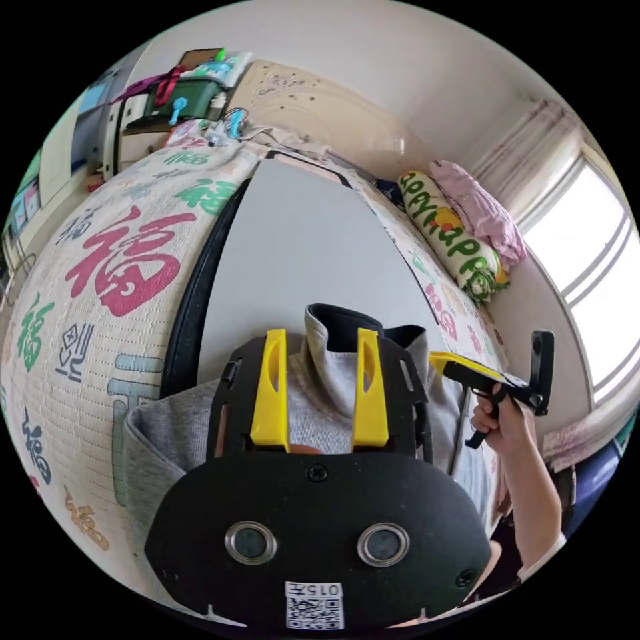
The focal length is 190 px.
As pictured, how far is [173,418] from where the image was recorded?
110mm

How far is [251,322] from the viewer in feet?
0.619

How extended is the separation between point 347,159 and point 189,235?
1.453 metres

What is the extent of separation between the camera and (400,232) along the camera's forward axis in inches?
27.20

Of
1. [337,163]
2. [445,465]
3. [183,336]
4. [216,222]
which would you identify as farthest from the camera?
[337,163]

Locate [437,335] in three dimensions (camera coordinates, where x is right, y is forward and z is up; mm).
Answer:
(249, 360, -20)

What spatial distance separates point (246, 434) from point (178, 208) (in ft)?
1.235

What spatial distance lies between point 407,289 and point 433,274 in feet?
1.158

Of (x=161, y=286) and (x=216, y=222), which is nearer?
(x=161, y=286)

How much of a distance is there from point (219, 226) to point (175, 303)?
0.153m

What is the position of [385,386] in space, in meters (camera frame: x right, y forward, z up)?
(0.029, 0.079, -0.027)

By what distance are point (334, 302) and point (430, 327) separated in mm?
239

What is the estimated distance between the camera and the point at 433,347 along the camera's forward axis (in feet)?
1.068

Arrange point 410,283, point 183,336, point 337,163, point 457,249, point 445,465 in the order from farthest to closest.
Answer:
point 337,163 → point 457,249 → point 410,283 → point 445,465 → point 183,336

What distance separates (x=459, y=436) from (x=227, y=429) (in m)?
0.347

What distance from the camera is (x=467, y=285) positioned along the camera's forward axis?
0.817m

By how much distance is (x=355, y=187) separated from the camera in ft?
2.530

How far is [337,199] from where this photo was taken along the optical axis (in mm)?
515

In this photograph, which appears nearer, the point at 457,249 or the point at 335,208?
the point at 335,208

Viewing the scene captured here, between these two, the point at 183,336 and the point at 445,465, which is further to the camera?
the point at 445,465

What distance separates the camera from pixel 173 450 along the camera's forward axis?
9.8 centimetres

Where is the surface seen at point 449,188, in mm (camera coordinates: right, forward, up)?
(772, 785, 831)

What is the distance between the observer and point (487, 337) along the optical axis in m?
0.729
